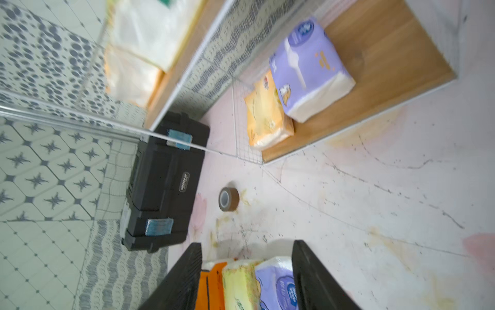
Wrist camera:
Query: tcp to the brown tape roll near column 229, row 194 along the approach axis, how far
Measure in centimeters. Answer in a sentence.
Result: Along the tool axis, the brown tape roll near column 229, row 194 sits beyond the tool tip by 27.6 cm.
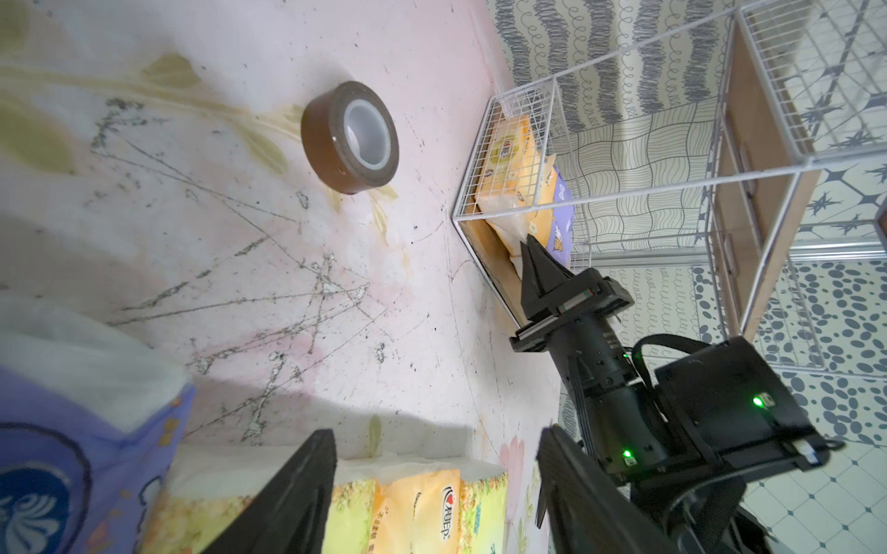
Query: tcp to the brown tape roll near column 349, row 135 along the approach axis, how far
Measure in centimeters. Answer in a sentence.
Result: Along the tool axis, the brown tape roll near column 349, row 135 sits beyond the tool tip by 13.8 cm.
